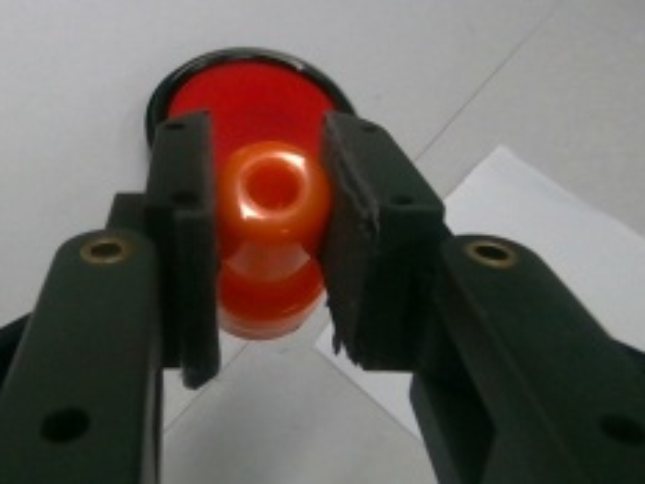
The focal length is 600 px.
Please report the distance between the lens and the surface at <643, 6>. 11.4 in
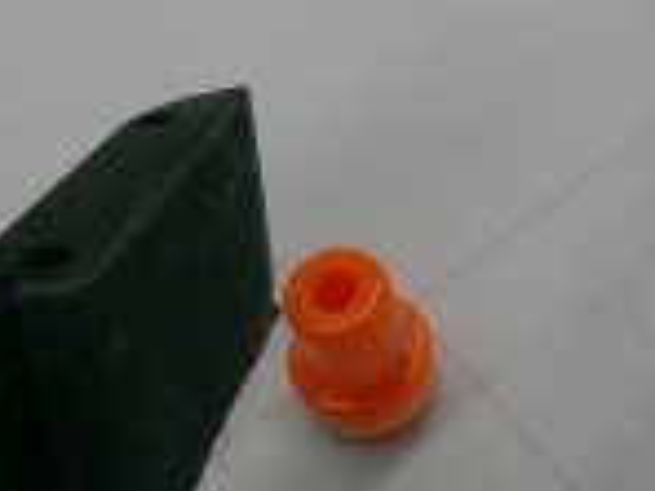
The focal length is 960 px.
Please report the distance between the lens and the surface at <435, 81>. 8.8 in
